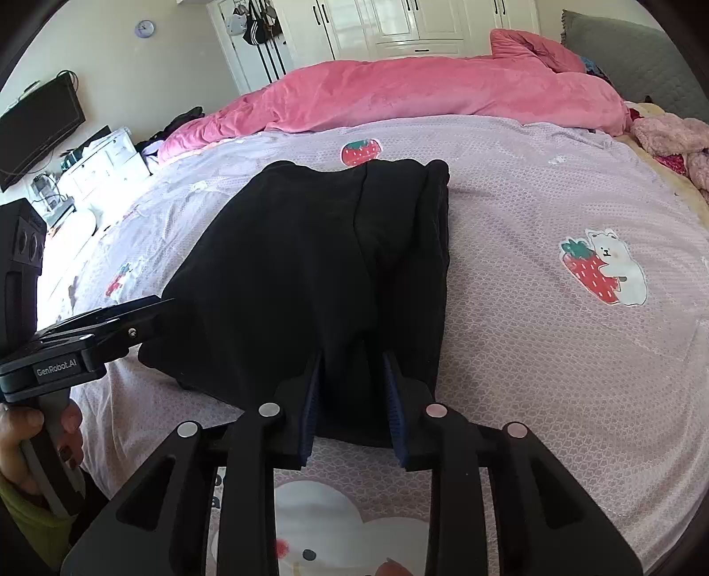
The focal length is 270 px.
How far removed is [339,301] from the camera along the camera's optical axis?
4.66 inches

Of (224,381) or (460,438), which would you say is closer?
(460,438)

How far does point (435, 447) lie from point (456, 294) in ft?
0.404

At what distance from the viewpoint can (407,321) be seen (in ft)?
0.421

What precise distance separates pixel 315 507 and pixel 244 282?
0.129 m

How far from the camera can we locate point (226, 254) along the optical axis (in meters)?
0.164

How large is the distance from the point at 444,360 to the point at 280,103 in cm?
64.8

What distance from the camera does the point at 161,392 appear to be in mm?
168

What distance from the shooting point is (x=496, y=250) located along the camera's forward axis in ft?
0.624

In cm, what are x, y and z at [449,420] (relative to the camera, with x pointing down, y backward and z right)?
(3.8, -7.0, 2.9)

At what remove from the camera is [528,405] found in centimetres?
11.1

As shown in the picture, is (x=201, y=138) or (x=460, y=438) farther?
(x=201, y=138)

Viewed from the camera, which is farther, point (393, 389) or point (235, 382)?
point (235, 382)

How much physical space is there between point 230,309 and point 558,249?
245 millimetres

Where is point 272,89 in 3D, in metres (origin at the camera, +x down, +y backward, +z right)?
(-0.511, -0.528, -0.202)

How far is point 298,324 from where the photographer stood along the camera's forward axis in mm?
126

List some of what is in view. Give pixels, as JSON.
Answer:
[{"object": "TV", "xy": [40, 120]}]

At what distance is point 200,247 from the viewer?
0.613 feet
